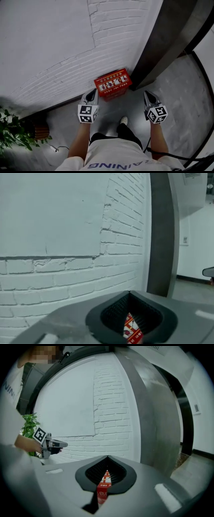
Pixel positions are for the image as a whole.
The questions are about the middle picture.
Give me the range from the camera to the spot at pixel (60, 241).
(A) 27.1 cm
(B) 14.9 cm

A

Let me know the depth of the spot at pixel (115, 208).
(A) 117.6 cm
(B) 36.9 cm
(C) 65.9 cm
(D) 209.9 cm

B

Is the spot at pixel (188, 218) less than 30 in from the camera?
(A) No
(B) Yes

A

